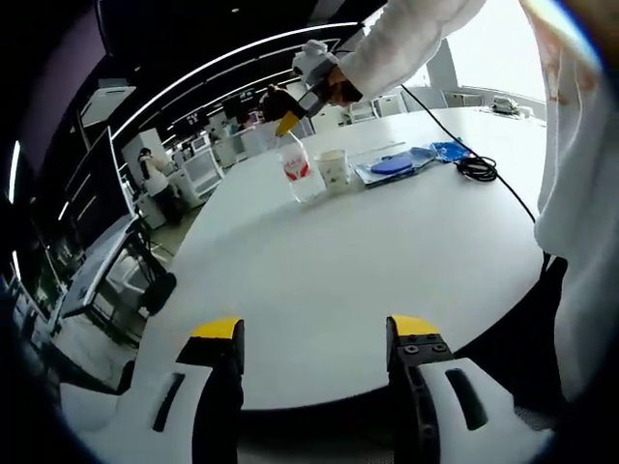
Can you see whether the cup near 333,169 or the worktop near 387,280 is farther from the camera? -> the cup
Compared with the spot at 335,346, is the spot at 440,351 closer to the camera? (yes/no) -> yes
Depth to the spot at 175,318, please. (in centimetres) Roughly is fine. -> 26 cm
Please report the distance between the lens and the spot at 338,366. (in centimetres) Roughly is fine. -> 16 cm
What's the distance to the spot at 413,151 from the camera position, in centimetres? Roughly is fine. -> 47 cm
Based on this photo, what's the distance between the worktop near 387,280 and the spot at 338,366, in centimetres? Roughly is fine. -> 11 cm
How far is the cup near 333,169 from the spot at 309,58, in centimetres? Roughly is fine. -> 22 cm
Depth estimate for the spot at 309,58, please. (in centimetres) Roughly is fine. -> 26 cm
